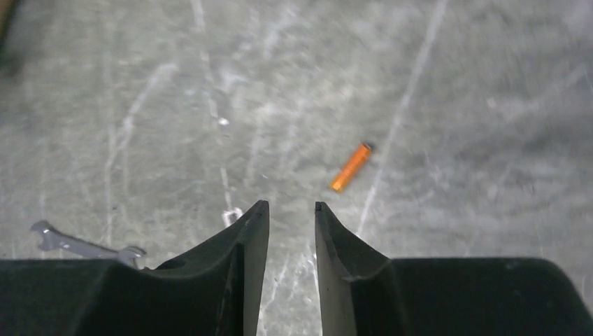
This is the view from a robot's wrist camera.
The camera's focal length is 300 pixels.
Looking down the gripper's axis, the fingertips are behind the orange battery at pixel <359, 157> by 7 centimetres.
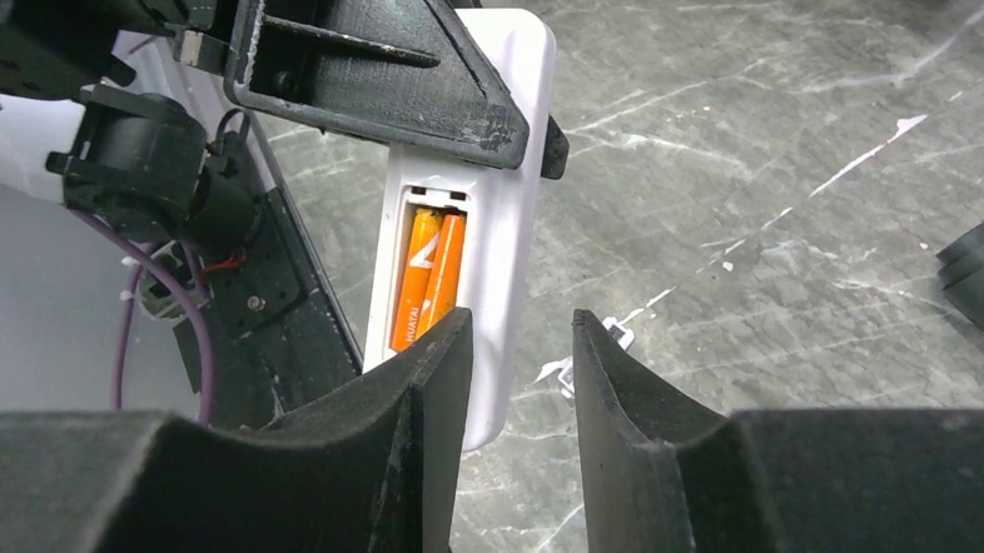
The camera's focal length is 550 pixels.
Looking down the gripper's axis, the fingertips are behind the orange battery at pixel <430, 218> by 3 centimetres.
